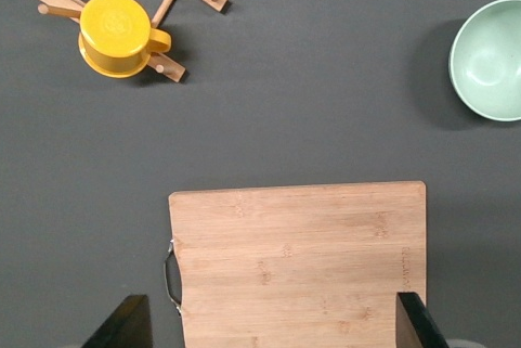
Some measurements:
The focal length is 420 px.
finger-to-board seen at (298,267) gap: 396 millimetres.
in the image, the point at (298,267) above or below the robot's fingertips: Above.
